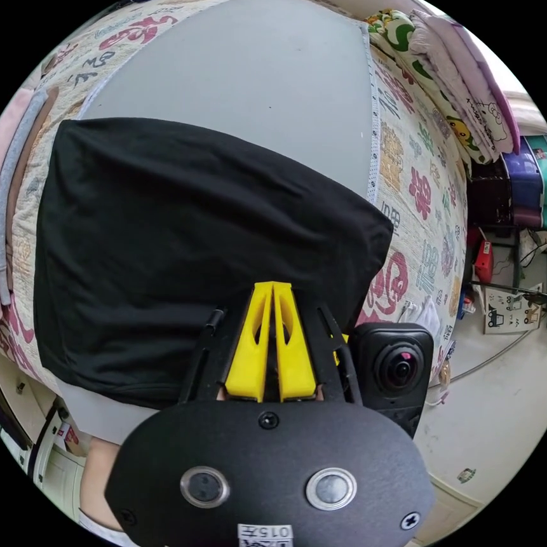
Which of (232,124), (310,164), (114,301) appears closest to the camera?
(114,301)

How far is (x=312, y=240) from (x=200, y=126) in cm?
25.5

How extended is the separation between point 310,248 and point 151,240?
244 mm

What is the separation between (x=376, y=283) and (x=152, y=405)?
1.941ft

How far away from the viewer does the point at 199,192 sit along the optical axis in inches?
8.35

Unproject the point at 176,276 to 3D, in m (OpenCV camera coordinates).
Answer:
(-0.137, 0.004, 0.230)

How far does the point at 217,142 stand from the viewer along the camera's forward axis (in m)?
0.208

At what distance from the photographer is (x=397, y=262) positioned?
1.500 ft

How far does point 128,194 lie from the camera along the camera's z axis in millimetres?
181

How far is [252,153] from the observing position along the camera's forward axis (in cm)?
22.8

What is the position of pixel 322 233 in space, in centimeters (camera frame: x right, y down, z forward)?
(8.3, -6.8, 29.3)

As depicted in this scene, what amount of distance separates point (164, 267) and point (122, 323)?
0.113 metres

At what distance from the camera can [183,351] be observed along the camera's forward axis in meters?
0.247

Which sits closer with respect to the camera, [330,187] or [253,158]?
[253,158]

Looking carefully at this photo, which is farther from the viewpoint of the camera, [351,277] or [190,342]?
[351,277]

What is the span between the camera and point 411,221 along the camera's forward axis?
18.62 inches

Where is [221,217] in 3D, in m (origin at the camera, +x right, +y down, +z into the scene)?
(-0.071, -0.077, 0.232)

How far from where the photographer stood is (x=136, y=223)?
195 mm

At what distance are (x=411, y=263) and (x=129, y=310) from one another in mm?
738

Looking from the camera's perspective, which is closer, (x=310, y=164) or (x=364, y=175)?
(x=310, y=164)

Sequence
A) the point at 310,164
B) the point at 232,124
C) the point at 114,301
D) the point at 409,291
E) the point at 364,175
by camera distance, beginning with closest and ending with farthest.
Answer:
the point at 114,301
the point at 232,124
the point at 310,164
the point at 364,175
the point at 409,291

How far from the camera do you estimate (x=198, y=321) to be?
0.249 m

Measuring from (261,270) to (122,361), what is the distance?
28.2 cm
